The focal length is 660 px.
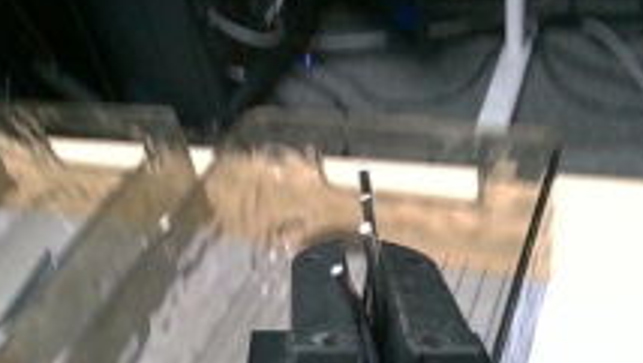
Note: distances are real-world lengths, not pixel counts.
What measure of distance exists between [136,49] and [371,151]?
1.258 meters

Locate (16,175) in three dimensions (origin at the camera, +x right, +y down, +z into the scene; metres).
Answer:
(-0.206, -0.004, 0.433)

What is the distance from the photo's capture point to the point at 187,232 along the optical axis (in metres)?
0.300

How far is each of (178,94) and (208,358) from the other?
128.2 cm

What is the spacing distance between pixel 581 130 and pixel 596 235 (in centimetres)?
112.8

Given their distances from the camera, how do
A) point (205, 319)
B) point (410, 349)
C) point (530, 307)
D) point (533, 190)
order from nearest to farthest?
point (410, 349) < point (530, 307) < point (533, 190) < point (205, 319)

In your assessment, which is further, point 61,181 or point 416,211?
point 61,181

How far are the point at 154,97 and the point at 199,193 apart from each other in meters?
1.305

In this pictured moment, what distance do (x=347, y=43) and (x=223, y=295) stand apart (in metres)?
1.553

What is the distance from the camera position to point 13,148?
0.423 metres

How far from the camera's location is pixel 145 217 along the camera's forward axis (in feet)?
1.090

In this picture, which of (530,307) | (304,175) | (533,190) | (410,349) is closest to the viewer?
(410,349)

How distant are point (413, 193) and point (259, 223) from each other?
0.087m

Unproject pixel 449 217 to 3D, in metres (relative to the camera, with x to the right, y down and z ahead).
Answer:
(0.063, 0.018, 0.325)

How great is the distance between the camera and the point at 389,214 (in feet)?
1.121

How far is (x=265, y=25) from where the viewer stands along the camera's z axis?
168.1 centimetres

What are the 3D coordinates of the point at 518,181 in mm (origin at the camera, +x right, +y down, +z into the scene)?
(86, 1, 293)

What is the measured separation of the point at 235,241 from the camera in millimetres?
340

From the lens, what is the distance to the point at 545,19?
67.66 inches

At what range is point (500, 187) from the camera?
0.991ft

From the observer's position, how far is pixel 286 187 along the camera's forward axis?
358mm

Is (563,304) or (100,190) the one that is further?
(100,190)
